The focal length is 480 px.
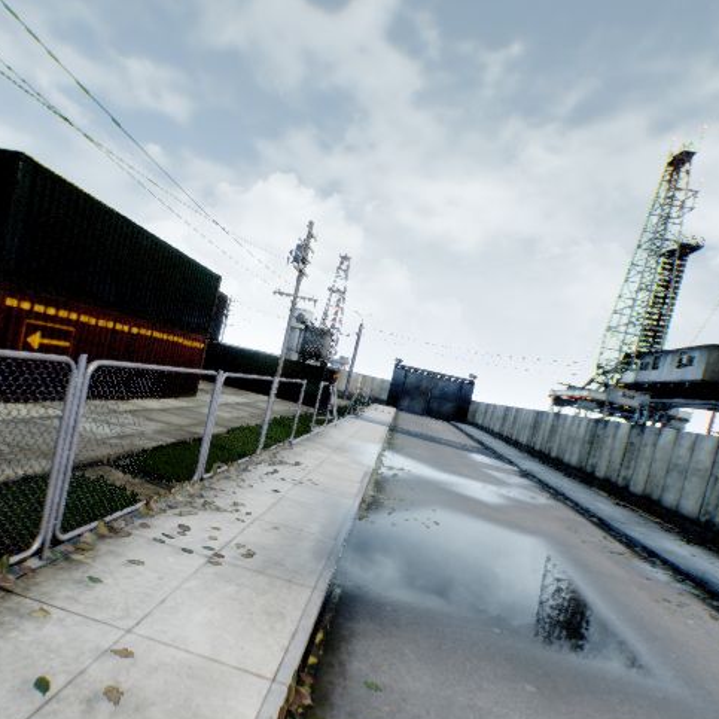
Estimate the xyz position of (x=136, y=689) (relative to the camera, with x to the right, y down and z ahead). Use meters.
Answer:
(-1.65, 2.45, 3.18)

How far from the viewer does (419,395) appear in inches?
2632

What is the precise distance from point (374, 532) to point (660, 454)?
15.3m

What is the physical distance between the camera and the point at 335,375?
4045 cm

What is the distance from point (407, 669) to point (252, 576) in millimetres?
2021

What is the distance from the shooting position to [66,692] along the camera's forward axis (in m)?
2.99

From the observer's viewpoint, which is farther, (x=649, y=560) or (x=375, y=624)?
(x=649, y=560)

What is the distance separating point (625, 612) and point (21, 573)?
889 cm

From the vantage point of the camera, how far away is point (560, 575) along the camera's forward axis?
915 cm

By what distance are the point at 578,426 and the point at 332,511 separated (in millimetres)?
23308

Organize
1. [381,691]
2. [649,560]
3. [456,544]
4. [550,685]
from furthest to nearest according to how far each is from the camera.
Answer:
[649,560] → [456,544] → [550,685] → [381,691]

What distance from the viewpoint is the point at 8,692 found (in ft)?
9.36

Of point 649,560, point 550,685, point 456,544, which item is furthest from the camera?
point 649,560

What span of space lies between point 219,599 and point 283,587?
0.88 meters

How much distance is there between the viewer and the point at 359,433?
77.9 ft

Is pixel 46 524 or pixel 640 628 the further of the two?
pixel 640 628

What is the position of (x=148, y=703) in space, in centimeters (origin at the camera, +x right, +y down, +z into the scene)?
(-152, 247, 309)

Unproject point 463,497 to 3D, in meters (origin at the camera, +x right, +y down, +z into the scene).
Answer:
(3.16, 4.36, 14.60)

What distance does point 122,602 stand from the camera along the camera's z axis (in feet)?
13.9

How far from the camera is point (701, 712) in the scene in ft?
17.5

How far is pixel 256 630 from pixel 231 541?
217 cm

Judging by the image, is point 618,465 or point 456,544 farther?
point 618,465

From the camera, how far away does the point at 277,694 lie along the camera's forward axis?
3.53m
